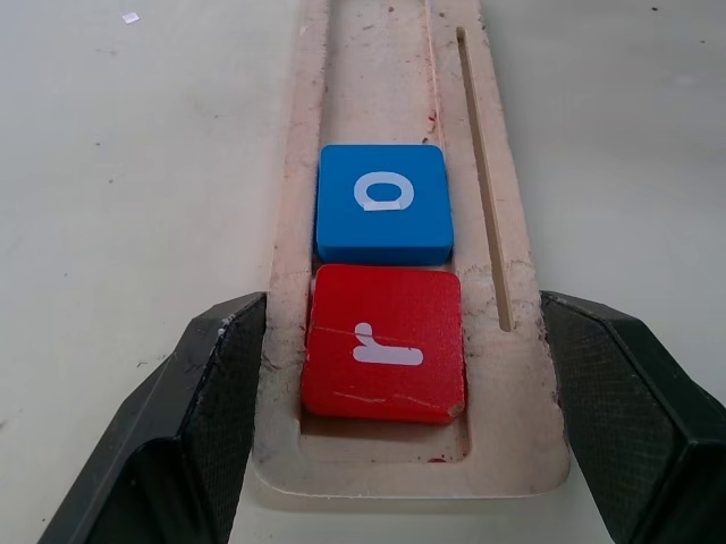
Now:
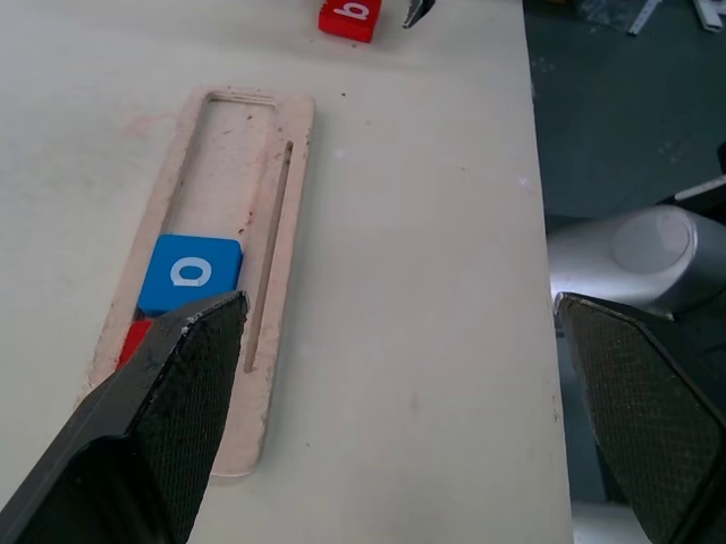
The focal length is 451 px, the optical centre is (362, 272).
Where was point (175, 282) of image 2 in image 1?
[365, 207]
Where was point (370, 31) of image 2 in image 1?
out of view
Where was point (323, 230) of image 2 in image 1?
[540, 132]
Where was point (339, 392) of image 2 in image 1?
hidden
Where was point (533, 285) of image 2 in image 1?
out of view
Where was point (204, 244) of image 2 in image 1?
[391, 154]
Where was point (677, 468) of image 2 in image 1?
on the gripper
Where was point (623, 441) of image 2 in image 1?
on the gripper
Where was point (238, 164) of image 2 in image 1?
[398, 60]
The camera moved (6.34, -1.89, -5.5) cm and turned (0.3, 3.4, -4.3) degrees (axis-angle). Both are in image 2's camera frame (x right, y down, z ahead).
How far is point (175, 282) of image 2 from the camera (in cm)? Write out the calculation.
In image 1: (365, 207)
Lens distortion: small
Corrected for the turn = (365, 207) rotated by (-0.3, -3.4, 4.3) degrees = (343, 209)
Parallax in x = 343 − 175 = 168 px
Pixels from centre = 343 − 362 = -19 px
Depth = (focal length × move right − pixels from centre × move ahead) / parallax = (451 × 6.34 − (-19) × (-5.5)) / 168 = (2859.34 − 104.5) / 168 = 2754.84 / 168 = 16.4 cm
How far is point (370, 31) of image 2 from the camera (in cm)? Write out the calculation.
In image 1: out of view, so can't triangulate
Depth by eye ≈ 24.3 cm
